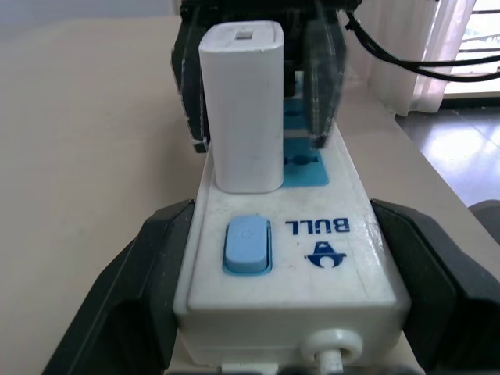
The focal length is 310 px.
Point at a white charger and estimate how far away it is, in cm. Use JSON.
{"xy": [240, 109], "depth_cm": 8.6}
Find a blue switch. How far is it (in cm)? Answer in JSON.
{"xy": [246, 244], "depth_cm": 8.0}
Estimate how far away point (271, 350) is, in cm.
8.0
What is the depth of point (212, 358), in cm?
8.3
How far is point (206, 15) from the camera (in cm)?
12.3
